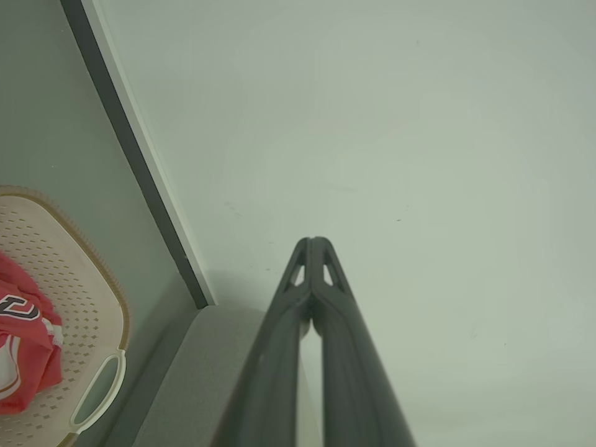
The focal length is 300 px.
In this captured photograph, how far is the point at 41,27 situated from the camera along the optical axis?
47.6 cm

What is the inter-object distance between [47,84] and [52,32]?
8.6cm

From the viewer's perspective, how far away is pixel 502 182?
21.26 inches

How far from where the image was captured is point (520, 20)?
0.451m

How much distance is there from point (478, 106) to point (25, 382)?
771mm

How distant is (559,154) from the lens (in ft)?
1.650

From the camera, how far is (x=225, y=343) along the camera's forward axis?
27.74 inches

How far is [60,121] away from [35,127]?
51 millimetres

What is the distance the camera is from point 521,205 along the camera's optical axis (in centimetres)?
54.8

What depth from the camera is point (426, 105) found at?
521 mm

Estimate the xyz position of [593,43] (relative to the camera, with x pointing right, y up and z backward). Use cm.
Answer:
(46.7, 28.6, -44.2)

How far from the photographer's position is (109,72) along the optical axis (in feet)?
2.004

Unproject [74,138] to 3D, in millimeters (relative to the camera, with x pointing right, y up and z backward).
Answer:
(-396, 150, -542)

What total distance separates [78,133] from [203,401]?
55.8 cm

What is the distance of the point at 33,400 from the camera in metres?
0.372

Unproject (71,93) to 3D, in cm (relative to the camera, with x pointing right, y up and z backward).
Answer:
(-39.7, 22.8, -53.6)

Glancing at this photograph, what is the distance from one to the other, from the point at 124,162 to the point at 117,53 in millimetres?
213

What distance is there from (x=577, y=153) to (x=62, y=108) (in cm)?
89.3
